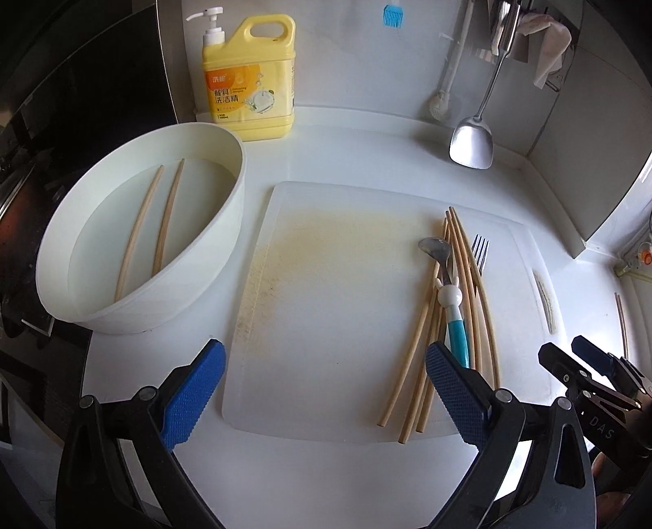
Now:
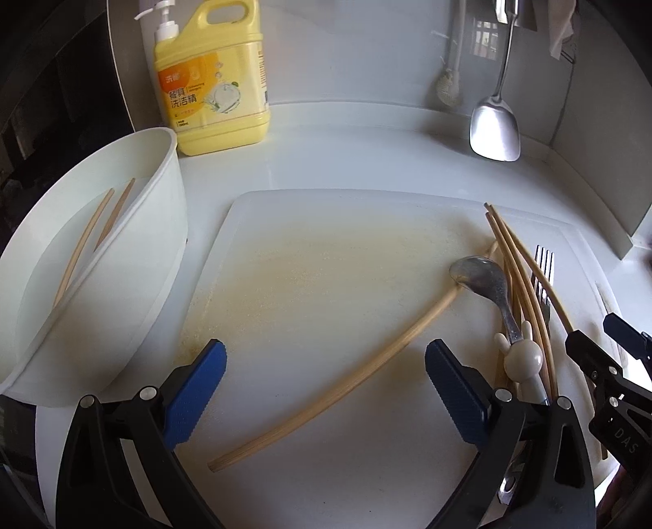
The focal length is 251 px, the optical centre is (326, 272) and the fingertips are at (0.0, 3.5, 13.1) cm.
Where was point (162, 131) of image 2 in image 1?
[223, 131]
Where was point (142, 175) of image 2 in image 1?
[191, 157]
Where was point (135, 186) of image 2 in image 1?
[186, 166]
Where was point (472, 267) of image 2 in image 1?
[432, 244]
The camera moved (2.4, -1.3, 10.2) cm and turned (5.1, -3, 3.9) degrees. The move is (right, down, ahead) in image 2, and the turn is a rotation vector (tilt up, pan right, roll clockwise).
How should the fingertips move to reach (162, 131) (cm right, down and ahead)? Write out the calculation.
In image 1: (223, 131)
Lens distortion: too large to triangulate
Depth ~ 16.2 cm
Right of the camera ~ -14.6 cm
Down from the camera ~ -12.6 cm
Offset = (right, down, depth) - fingertips = (-14.6, -12.6, 16.2) - (0.0, 3.5, 13.1) = (-14.6, -16.1, 3.1) cm
Between the fingers? no
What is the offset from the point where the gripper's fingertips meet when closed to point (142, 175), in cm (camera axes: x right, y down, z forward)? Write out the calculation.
In image 1: (191, 157)
Lens distortion: too large to triangulate
Depth ~ 21.1 cm
Right of the camera ~ -20.9 cm
Down from the camera ~ -11.1 cm
Offset = (right, down, depth) - fingertips = (-20.9, -11.1, 21.1) - (0.0, 3.5, 13.1) = (-20.9, -14.6, 8.0) cm
Between the fingers? no
